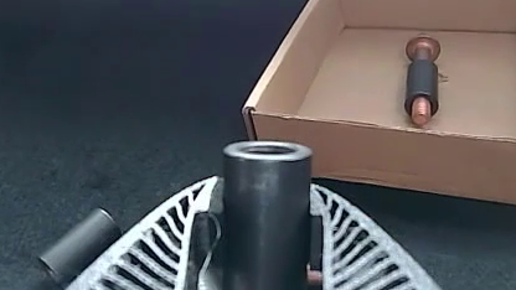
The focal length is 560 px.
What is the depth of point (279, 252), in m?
0.120
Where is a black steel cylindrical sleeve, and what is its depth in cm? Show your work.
Pixel: (267, 172)
Edge pixels: (225, 233), (309, 234)
Span in the image = sqrt((309 - 225)**2 + (234 - 233)**2) = 84 px
Real span ~ 1.8 cm
Distance from the camera = focal length * real span / span in the image = 560 * 1.8 / 84 = 12.0 cm
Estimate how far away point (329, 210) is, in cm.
12.3
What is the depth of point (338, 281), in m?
0.100
